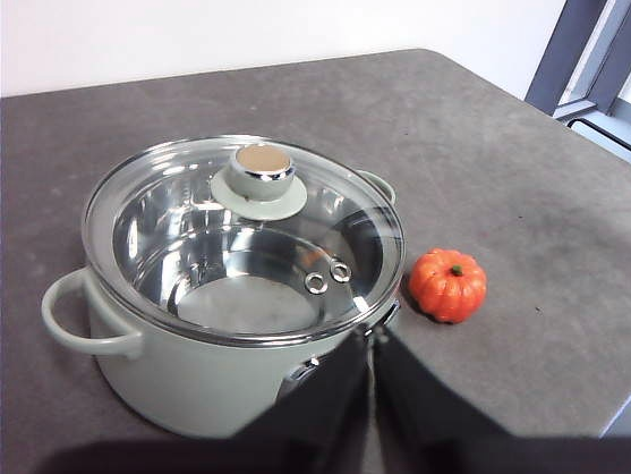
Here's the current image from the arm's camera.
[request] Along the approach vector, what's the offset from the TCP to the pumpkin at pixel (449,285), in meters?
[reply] approximately 0.363m
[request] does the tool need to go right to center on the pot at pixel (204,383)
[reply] nope
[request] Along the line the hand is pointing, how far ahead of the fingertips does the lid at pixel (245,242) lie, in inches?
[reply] approximately 13.7in
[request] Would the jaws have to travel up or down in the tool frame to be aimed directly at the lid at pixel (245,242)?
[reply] down
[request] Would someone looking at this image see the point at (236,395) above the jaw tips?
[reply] nope
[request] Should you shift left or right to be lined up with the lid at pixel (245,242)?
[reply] left
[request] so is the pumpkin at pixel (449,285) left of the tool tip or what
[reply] nope
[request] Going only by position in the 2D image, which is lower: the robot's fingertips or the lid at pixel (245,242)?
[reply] the robot's fingertips
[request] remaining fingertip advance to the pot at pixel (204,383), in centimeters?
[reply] approximately 16.8cm
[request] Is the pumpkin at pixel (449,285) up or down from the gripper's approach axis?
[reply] down
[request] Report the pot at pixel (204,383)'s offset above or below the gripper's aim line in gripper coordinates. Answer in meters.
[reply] down 0.138m
